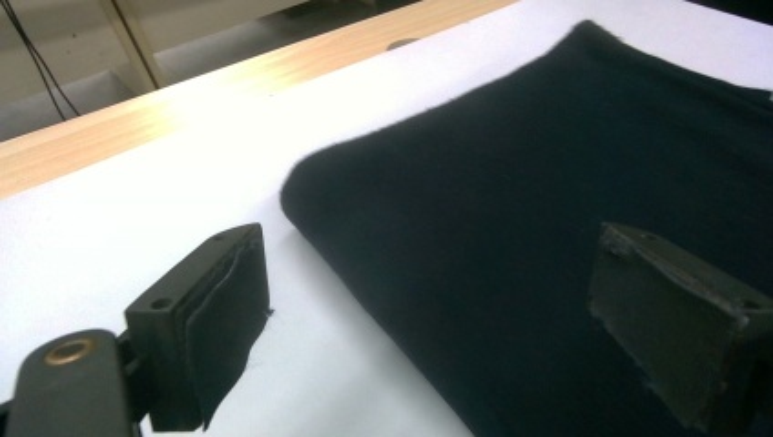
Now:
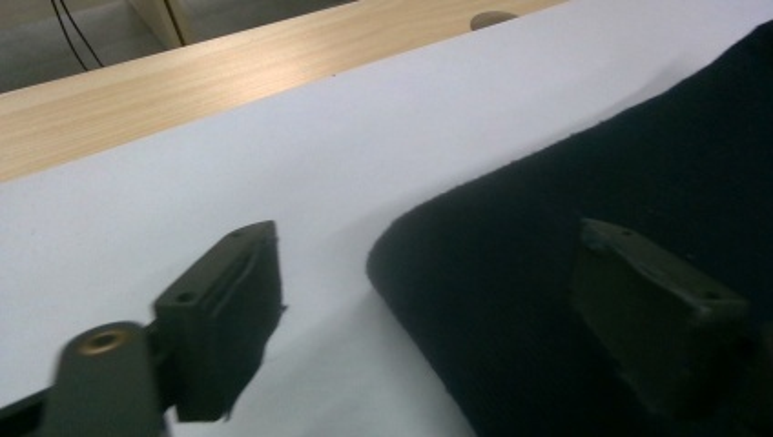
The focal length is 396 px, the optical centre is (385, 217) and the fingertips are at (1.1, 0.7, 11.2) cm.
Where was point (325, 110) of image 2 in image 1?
[264, 119]
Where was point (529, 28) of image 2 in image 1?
[428, 45]
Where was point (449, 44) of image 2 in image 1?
[367, 62]
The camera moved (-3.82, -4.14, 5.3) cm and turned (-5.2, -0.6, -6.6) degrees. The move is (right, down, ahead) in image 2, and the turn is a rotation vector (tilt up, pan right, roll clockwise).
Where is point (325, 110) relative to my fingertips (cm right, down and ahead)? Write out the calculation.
In image 1: (264, 119)
Lens distortion: small
Without the rotation = (264, 119) rotated by (5.2, 0.6, 6.6) degrees = (280, 67)
Disparity in x = 280 - 325 = -45 px
Pixels from centre = 280 - 385 = -105 px
Depth = (focal length * move right - pixels from centre * move ahead) / disparity = (396 * (-3.82) - (-105) * 5.3) / (-45) = (-1512.72 - (-556.5)) / (-45) = -956.22 / (-45) = 21.2 cm
Right of the camera = (x - centre x) * depth / focal length = (325 - 385) * 21.2 / 396 = -3.2 cm
Down from the camera = (y - centre y) * depth / focal length = (110 - 217) * 21.2 / 396 = -5.7 cm
From the fingertips = (right, down, depth) - fingertips = (-3.2, -5.7, 21.2) - (1.1, 0.7, 11.2) = (-4.3, -6.4, 10.0) cm
Would the fingertips close on that exact spot? no
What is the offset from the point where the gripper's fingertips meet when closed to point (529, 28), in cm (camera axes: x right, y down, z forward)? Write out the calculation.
In image 1: (428, 45)
Lens distortion: small
Without the rotation = (428, 45) rotated by (5.2, 0.6, 6.6) degrees = (457, 7)
Disparity in x = 457 - 529 = -72 px
Pixels from centre = 457 - 385 = 72 px
Depth = (focal length * move right - pixels from centre * move ahead) / disparity = (396 * (-3.82) - 72 * 5.3) / (-72) = (-1512.72 - 381.6) / (-72) = -1894.32 / (-72) = 26.3 cm
Right of the camera ~ 9.6 cm
Down from the camera ~ -12.7 cm
From the fingertips = (right, down, depth) - fingertips = (9.6, -12.7, 26.3) - (1.1, 0.7, 11.2) = (8.5, -13.4, 15.1) cm
Would the fingertips close on that exact spot? no
